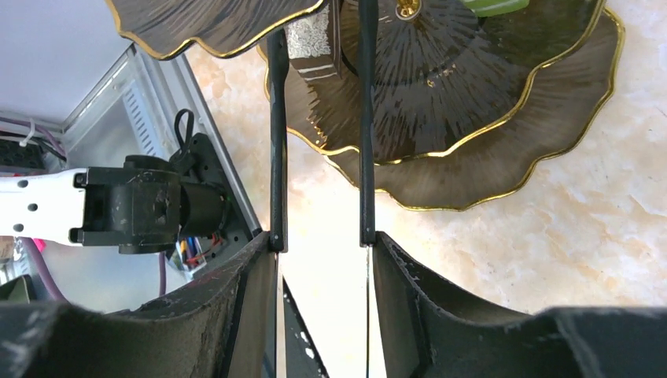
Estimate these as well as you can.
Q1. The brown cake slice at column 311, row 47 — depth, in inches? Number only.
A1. 7.6

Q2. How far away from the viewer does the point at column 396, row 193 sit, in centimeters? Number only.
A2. 29.3

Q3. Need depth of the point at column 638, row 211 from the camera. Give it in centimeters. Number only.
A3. 24.6

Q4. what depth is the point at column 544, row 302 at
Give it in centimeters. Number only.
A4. 26.8

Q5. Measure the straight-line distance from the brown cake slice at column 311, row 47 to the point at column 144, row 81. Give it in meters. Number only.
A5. 0.414

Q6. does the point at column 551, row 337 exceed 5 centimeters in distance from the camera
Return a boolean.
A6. False

